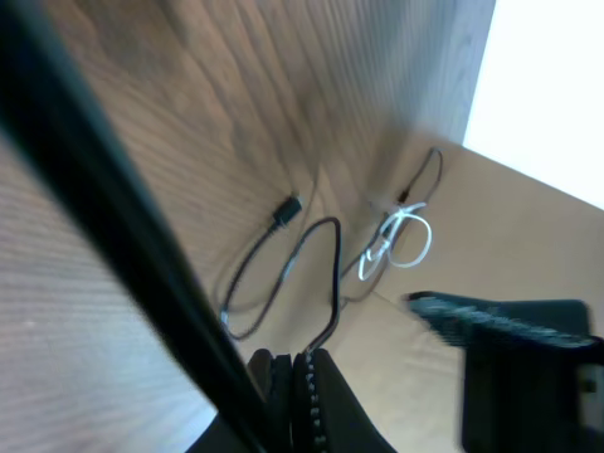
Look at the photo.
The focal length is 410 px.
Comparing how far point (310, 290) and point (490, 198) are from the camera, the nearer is point (310, 290).
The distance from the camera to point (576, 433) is 17.3 centimetres.
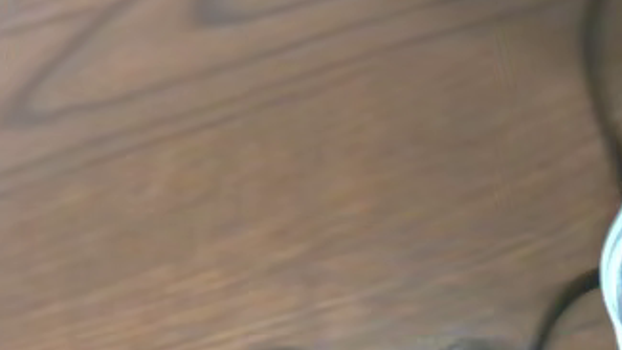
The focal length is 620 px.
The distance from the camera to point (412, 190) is 29.0 centimetres.
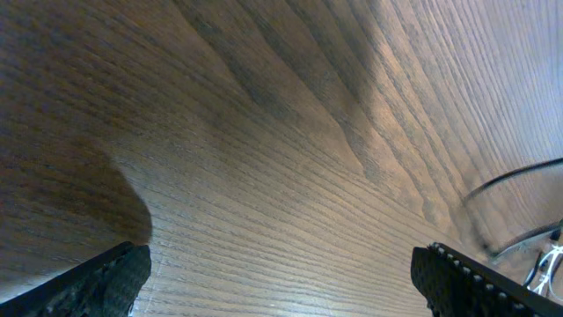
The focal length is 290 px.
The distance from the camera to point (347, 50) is 13.0 centimetres.
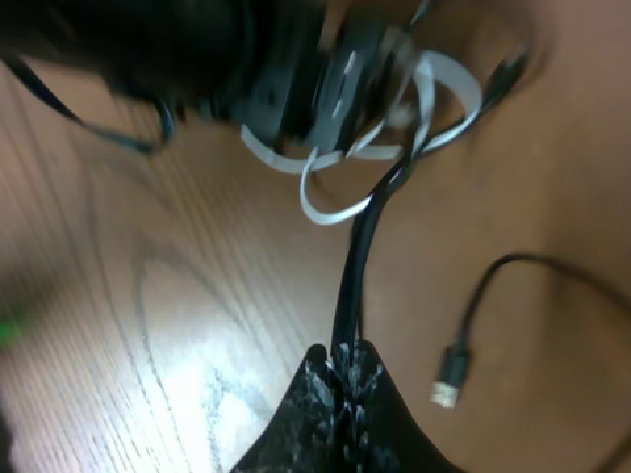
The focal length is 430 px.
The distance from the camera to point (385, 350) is 26.2 centimetres.
